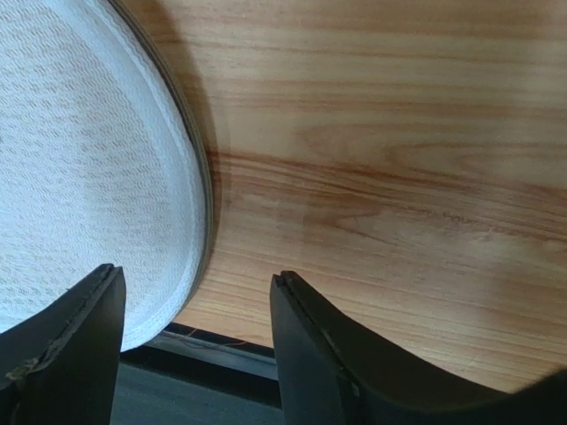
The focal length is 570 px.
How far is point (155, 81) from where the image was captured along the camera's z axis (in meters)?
0.131

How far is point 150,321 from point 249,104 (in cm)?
7.7

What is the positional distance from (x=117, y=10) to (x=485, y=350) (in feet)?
0.425

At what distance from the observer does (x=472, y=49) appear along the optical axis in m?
0.120

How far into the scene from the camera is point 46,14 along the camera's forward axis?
0.409 ft

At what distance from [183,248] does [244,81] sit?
49 mm

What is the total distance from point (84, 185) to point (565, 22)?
0.116 m

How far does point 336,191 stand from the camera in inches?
5.74

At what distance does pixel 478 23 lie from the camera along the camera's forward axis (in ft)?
0.385

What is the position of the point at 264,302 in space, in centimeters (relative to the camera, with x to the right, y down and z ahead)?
(-0.6, 2.7, 17.3)

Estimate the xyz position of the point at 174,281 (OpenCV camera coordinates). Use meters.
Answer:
(-0.032, 0.020, 0.161)

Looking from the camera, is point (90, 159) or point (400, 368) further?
point (90, 159)

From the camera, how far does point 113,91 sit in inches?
5.19

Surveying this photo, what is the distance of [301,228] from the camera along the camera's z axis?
15.5cm

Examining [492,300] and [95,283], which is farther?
[492,300]

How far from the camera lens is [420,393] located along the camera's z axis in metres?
0.070

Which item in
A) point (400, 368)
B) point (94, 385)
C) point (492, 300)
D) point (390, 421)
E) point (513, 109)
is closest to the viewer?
point (390, 421)

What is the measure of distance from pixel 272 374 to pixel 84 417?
104 mm

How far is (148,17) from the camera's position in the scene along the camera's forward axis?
0.132 m

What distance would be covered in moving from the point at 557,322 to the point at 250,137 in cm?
8.9

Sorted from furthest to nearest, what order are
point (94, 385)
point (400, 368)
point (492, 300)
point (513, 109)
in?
point (492, 300) → point (513, 109) → point (94, 385) → point (400, 368)

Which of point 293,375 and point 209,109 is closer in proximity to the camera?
point 293,375

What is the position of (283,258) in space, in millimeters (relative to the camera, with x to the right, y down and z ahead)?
(-1, 13, 161)
